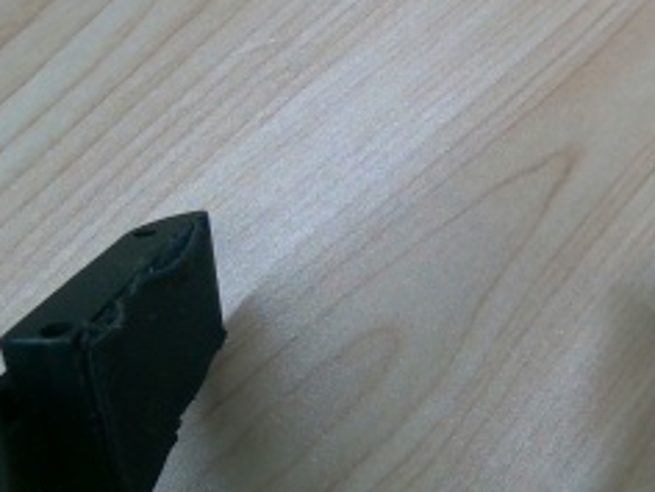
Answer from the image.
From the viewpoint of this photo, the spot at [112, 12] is 14 centimetres away.
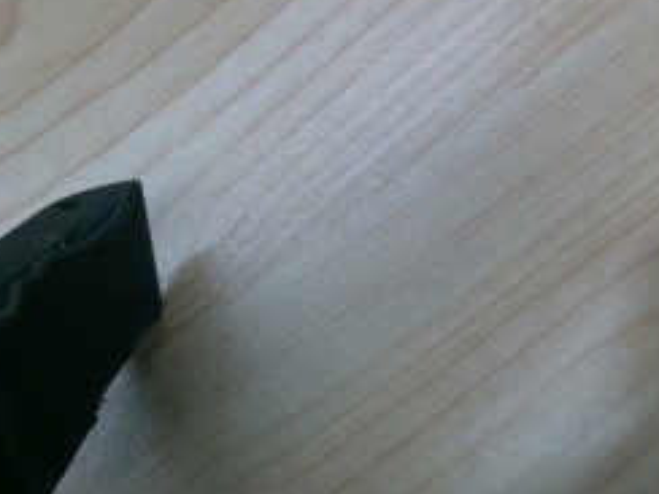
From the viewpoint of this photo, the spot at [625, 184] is 10 centimetres away.
